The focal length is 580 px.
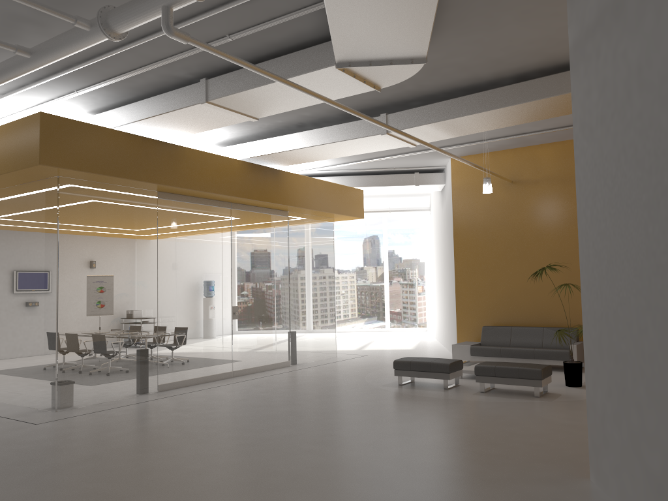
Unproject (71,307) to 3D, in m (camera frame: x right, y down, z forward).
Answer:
(-3.73, 0.81, 8.22)

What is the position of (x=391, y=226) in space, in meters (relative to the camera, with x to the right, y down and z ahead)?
(2.11, -0.90, 21.17)

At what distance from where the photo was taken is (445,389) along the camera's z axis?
909 cm

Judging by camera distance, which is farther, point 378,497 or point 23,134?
point 23,134

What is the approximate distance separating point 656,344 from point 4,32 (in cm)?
693

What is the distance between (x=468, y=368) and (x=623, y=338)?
6342mm

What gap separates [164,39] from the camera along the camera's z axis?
6619 mm

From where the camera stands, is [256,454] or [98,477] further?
[256,454]

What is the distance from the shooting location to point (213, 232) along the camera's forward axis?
10.6 metres

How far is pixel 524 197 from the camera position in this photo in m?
12.1

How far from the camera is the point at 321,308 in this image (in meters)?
13.2

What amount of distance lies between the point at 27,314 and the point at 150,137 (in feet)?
10.7

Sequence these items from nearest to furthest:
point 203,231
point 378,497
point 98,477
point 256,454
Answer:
point 378,497, point 98,477, point 256,454, point 203,231

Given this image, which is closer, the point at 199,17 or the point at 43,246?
the point at 199,17

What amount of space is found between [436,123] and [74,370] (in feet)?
20.8

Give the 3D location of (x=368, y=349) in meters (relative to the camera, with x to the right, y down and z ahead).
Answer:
(0.92, 2.59, 15.17)

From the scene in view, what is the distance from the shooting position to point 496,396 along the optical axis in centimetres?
837

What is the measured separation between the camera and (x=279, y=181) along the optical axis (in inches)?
450

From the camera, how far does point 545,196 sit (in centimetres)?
1188

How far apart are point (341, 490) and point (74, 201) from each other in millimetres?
5933

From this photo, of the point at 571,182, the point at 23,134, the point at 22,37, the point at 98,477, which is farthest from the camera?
the point at 571,182

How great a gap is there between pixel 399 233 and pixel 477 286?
28.4ft

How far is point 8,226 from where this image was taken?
29.1 ft
